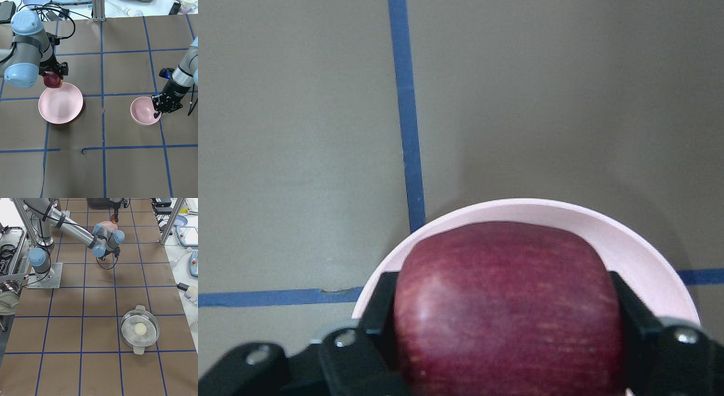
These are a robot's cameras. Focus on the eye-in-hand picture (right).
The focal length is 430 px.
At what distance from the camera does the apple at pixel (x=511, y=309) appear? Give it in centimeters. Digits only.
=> 12.2
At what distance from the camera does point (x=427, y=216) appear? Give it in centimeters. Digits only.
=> 25.7
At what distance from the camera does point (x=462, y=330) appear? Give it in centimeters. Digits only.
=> 12.0
